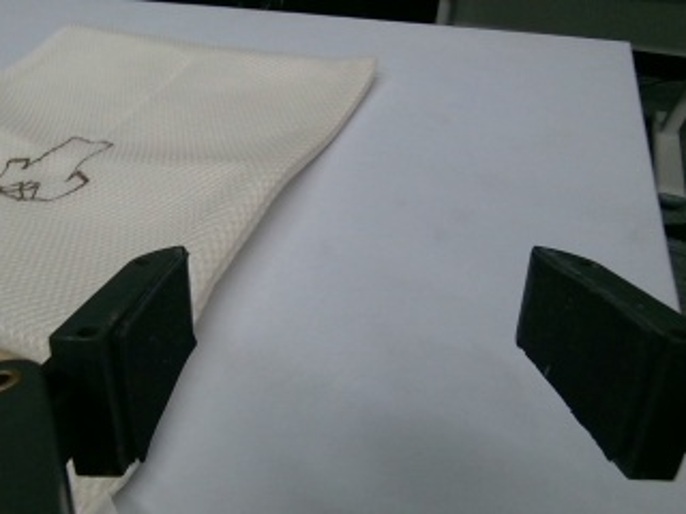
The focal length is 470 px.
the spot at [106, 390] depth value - 65 millimeters.
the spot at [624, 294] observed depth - 80 millimeters.
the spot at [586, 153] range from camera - 284 millimeters.
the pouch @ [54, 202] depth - 241 millimeters.
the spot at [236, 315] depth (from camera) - 196 millimeters.
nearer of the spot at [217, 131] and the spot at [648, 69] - The spot at [217, 131].
